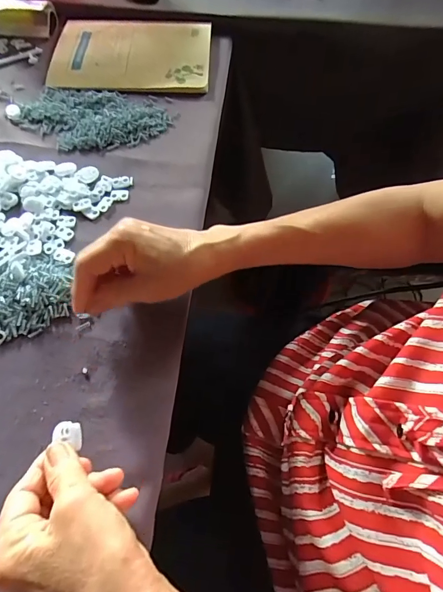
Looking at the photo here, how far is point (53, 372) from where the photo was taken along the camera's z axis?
0.325m

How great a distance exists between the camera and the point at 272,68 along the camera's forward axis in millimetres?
589

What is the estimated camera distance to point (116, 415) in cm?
30.8

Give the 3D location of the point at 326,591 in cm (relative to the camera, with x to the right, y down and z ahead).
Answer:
(7.2, 19.5, 27.9)

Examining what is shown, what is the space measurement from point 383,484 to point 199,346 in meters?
0.278

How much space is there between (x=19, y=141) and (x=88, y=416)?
32.9 centimetres

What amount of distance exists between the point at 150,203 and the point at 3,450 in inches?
9.82

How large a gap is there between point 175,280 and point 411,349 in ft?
0.609

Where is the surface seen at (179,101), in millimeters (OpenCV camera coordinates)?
(-53, -250, 463)

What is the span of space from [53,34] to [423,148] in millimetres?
649

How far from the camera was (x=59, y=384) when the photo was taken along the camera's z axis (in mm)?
321

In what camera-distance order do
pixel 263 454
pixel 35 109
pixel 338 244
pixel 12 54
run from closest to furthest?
1. pixel 338 244
2. pixel 263 454
3. pixel 35 109
4. pixel 12 54

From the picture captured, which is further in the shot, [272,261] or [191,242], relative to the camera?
[272,261]

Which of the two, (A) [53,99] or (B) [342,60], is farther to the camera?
(B) [342,60]

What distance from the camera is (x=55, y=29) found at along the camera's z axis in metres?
0.532

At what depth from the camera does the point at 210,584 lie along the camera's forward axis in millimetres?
425

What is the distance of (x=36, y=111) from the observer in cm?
45.0

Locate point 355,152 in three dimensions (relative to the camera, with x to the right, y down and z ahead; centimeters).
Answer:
(25.6, -27.5, 68.5)

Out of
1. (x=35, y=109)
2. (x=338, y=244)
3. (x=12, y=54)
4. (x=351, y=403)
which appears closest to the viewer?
(x=351, y=403)

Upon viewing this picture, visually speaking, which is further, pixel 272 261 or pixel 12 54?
pixel 12 54

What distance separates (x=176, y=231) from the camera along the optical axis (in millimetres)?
309

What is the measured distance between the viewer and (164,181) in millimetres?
409

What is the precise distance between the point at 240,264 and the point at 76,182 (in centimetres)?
21.0
